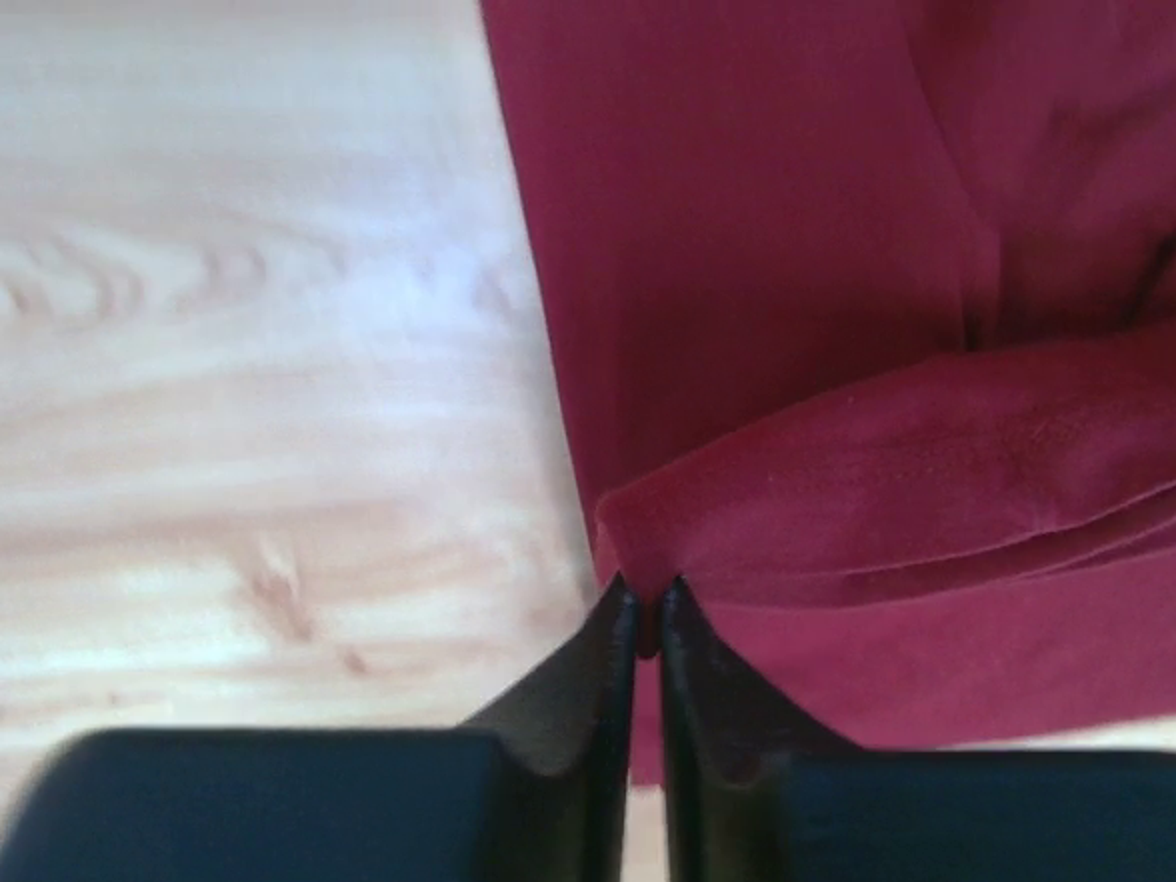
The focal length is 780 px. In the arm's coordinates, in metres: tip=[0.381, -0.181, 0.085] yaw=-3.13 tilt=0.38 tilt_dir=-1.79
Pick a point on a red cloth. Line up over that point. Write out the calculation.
Red cloth: at (909, 279)
Where the gripper would land: (627, 448)
Gap right in the image ≈ 0.069 m
Gap up in the image ≈ 0.044 m
Image right, in the arm's axes = (cos(yaw), sin(yaw)) = (cos(-3.13), sin(-3.13)) = (-1.000, -0.012)
Image up, in the arm's axes = (-sin(yaw), cos(yaw)) = (0.012, -1.000)
Move = gap right * image right + gap up * image up = 0.069 * (-1.000, -0.012) + 0.044 * (0.012, -1.000) = (-0.068, -0.045) m
New position = tip + move = (0.381, -0.181) + (-0.068, -0.045) = (0.313, -0.226) m
Length of the move = sqrt((-0.068)^2 + (-0.045)^2) = 0.082 m
Lined up before the move (within 0.02 m)? 0.082 >= 0.02, so no
